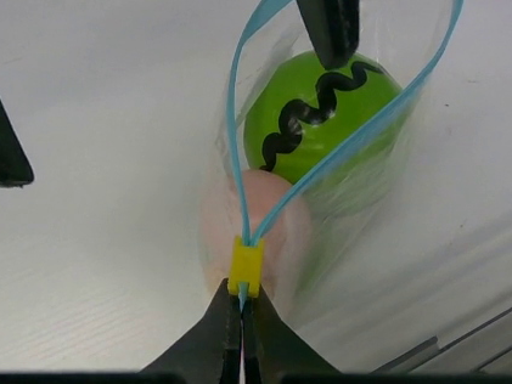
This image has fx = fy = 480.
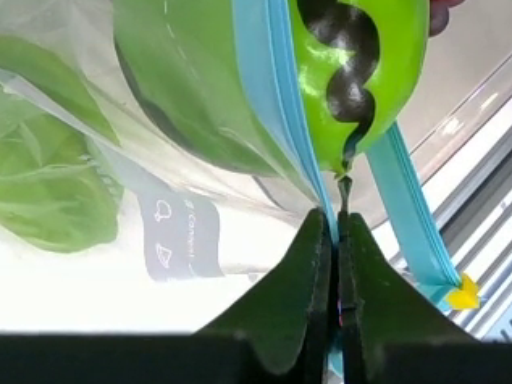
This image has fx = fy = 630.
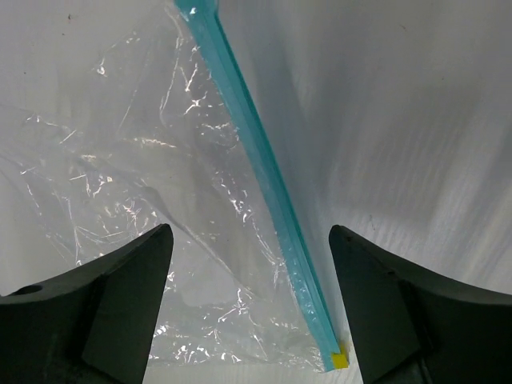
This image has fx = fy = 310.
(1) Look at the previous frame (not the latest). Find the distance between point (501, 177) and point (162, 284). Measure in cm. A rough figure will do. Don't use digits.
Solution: Twenty-five centimetres
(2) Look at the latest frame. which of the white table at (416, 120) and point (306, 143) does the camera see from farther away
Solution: Point (306, 143)
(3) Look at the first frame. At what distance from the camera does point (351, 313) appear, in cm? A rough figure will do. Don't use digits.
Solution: Twenty-nine centimetres
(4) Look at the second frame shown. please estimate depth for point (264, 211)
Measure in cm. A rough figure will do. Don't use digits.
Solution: Thirty-five centimetres
